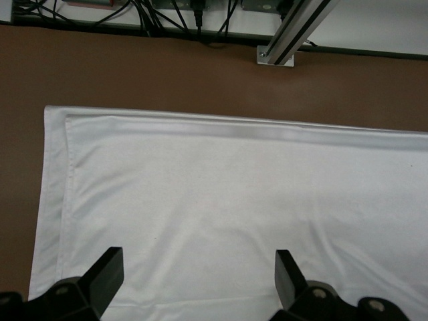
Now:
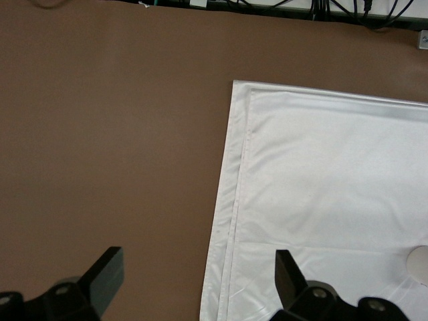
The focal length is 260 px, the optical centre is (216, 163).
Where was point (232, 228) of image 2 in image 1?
hidden
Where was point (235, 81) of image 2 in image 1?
[47, 107]
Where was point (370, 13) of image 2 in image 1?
[204, 29]
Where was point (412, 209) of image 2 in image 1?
[277, 239]
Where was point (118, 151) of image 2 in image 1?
out of view
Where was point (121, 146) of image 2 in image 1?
out of view
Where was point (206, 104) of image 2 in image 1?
[14, 137]
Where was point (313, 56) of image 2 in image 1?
[146, 75]
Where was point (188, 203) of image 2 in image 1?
out of view
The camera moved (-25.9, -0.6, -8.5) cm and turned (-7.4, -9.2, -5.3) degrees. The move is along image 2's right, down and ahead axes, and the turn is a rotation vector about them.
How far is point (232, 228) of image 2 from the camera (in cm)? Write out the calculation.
Match in image 1: hidden, so can't triangulate
Estimated depth ≈ 60.6 cm
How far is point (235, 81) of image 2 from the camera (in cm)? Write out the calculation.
Match in image 1: (47, 107)
Lens distortion: small
Corrected for the turn = (47, 107) rotated by (7.4, 9.2, 5.3) degrees = (103, 64)
Disparity in x = 103 − 235 = -132 px
Pixels from centre = 103 − 216 = -113 px
Depth = (focal length × move right − pixels from centre × move ahead) ÷ disparity = (260 × (-25.9) − (-113) × (-8.5)) ÷ (-132) = (-6734 − 960.5) ÷ (-132) = -7694.5 ÷ (-132) = 58.3 cm
